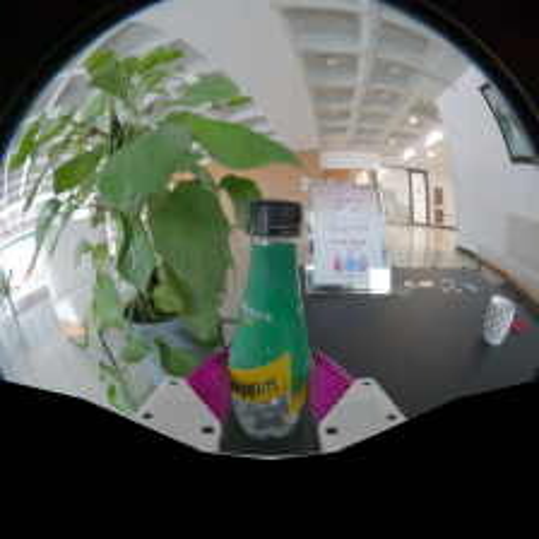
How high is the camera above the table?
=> 9.0 inches.
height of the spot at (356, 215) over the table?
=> 8.2 inches.
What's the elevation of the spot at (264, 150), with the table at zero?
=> 13.5 inches.
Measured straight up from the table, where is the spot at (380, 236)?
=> 6.0 inches.
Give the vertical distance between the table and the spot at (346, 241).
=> 5.5 inches.
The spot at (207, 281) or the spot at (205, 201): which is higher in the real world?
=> The spot at (205, 201).
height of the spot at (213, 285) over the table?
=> 3.6 inches.
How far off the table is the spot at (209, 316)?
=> 0.0 inches.
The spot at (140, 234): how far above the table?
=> 8.4 inches.
